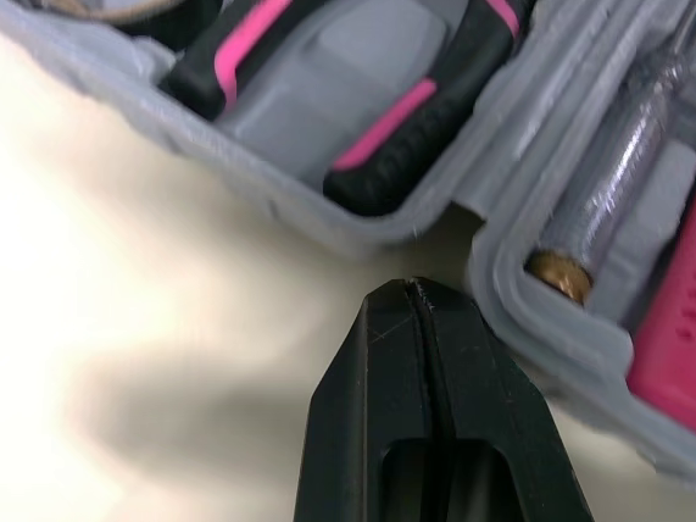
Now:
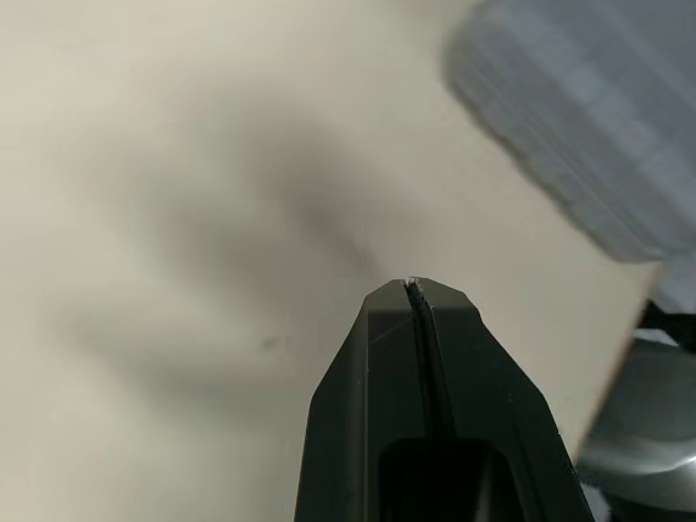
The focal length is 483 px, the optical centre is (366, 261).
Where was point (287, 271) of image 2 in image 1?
out of view
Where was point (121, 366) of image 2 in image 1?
out of view
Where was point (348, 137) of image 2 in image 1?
out of view
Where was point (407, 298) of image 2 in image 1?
on the gripper
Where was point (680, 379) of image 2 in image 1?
out of view
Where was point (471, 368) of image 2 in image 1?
on the gripper
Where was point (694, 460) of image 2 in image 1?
out of view
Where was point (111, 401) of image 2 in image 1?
out of view
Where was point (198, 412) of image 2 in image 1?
out of view
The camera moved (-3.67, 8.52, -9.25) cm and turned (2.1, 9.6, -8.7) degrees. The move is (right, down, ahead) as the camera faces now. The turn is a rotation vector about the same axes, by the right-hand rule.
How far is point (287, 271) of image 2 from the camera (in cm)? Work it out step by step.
Same point in image 1: out of view, so can't triangulate
Depth by eye ≈ 14.5 cm
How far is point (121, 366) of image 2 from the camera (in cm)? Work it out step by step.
Same point in image 1: out of view, so can't triangulate
Depth by eye ≈ 12.1 cm
